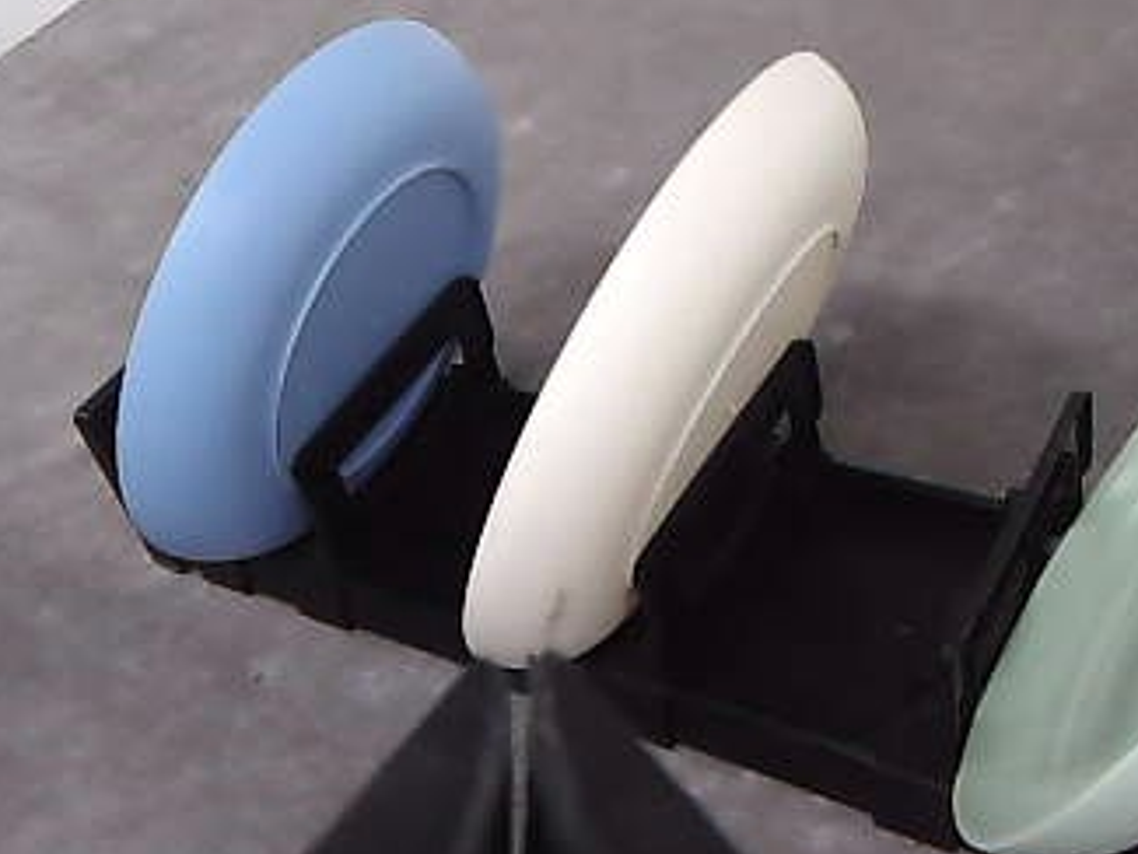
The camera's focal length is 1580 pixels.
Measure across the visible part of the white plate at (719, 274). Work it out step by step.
Physical span ≈ 17.6 cm
Opposite edges: (481, 651), (845, 87)
Apparent span = sqrt((845 - 481)^2 + (651 - 87)^2) = 671 px
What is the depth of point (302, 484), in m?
0.523
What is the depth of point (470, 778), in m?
0.102
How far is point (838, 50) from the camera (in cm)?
76.9
